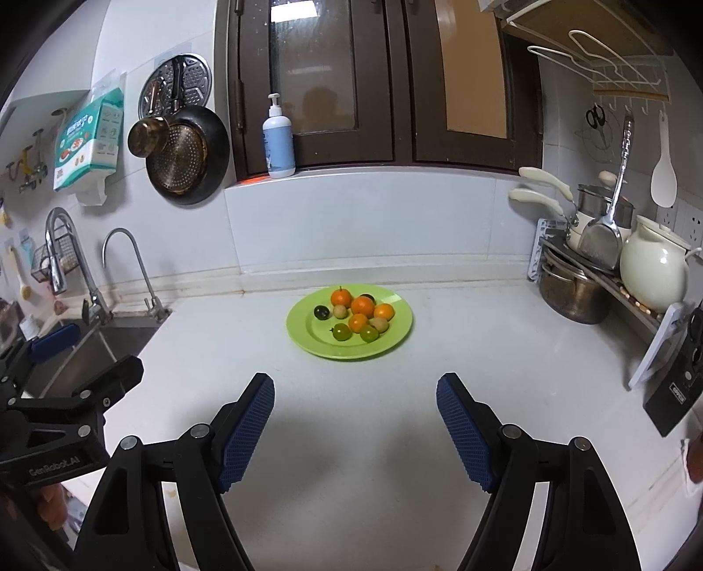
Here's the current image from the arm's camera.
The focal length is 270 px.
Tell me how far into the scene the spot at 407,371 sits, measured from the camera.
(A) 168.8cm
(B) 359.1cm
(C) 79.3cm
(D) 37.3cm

D

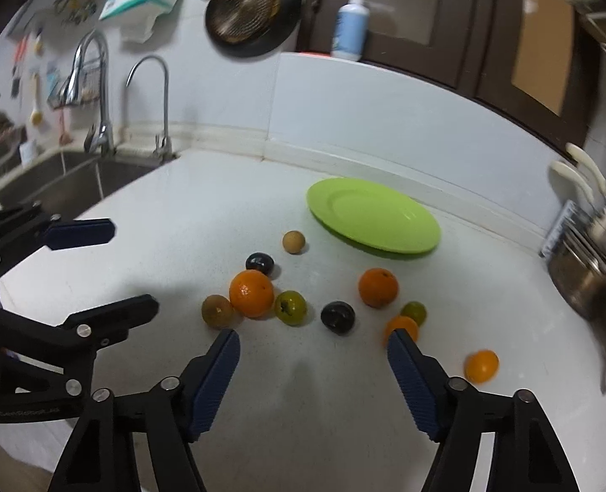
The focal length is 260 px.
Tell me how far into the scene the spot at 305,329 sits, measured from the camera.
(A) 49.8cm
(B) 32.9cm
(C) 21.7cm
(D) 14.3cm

C

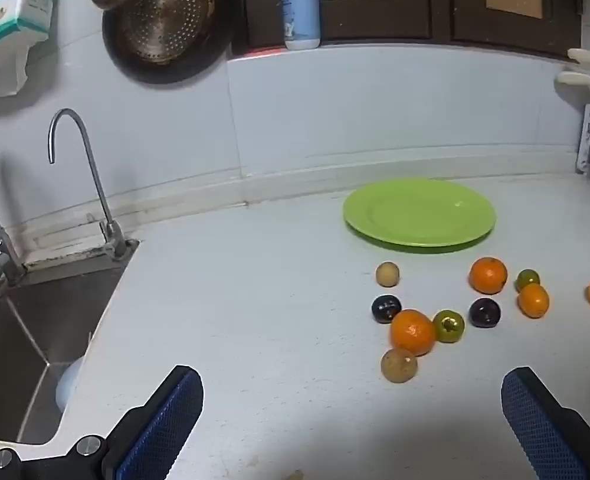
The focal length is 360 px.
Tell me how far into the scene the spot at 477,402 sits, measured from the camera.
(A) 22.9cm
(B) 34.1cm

A

